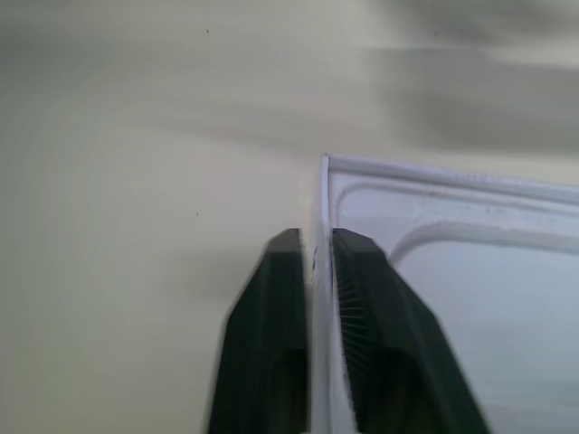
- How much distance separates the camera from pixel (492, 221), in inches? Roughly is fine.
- It's roughly 5 in from the lens.
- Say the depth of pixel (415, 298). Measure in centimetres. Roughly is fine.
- I'd say 7 cm.
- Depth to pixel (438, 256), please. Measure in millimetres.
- About 112 mm.
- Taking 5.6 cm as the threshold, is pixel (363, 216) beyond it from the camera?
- Yes.
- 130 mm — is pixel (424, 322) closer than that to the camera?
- Yes.
